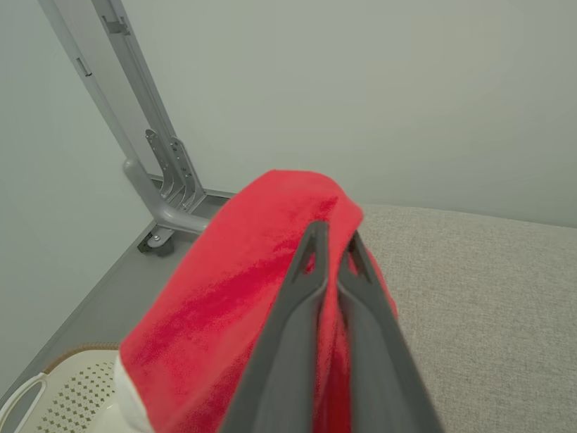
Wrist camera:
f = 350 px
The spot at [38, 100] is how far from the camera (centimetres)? 61.9 cm
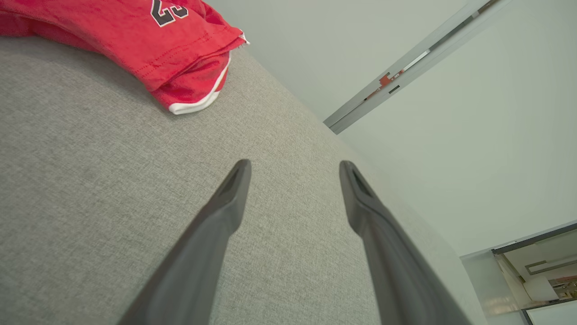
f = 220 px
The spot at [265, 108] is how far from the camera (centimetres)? 31.5 cm
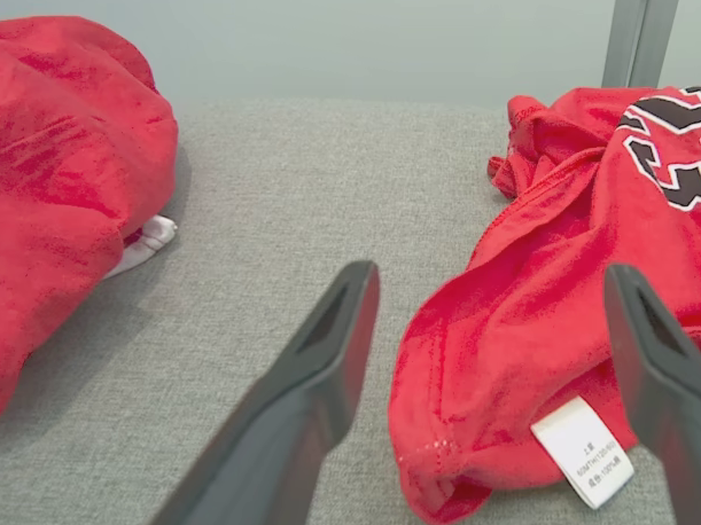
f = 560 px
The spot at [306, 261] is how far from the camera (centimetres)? 28.3 cm
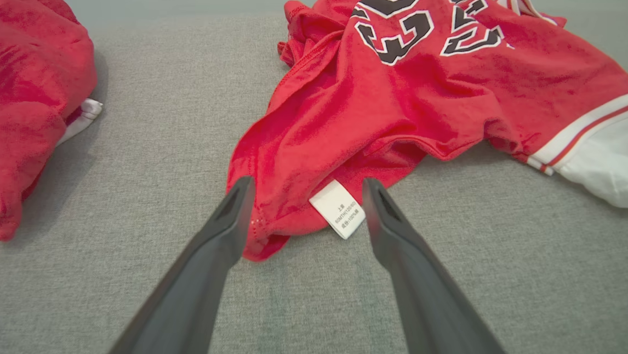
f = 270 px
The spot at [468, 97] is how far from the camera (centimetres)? 18.7 cm
